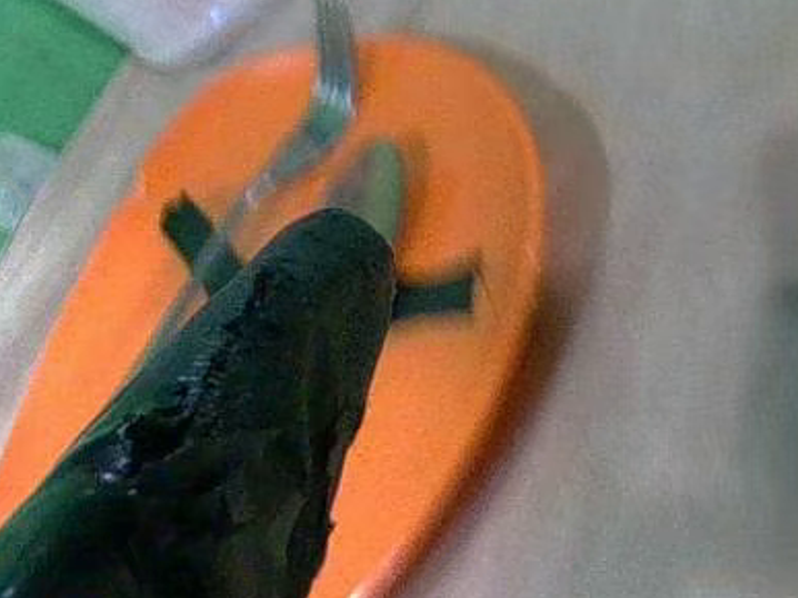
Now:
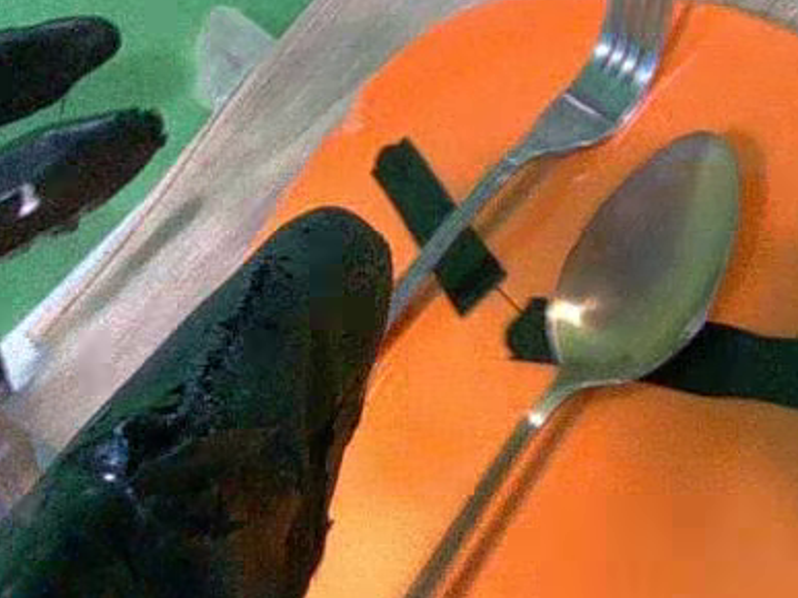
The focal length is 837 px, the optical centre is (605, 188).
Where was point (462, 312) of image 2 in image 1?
hidden
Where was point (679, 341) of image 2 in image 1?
hidden
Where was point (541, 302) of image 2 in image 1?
hidden
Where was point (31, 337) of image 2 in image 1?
out of view
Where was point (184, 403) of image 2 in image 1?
on the gripper
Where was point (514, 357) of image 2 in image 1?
hidden
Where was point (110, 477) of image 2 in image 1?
on the gripper
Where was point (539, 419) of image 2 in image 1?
hidden
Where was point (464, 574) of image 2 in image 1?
hidden
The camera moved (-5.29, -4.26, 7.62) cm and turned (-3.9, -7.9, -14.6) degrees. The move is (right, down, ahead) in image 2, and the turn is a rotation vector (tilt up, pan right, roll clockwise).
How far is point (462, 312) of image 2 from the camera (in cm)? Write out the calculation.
In image 1: hidden, so can't triangulate
Depth ≈ 23.2 cm
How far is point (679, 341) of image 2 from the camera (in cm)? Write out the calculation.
In image 1: hidden, so can't triangulate
Depth ≈ 18.4 cm
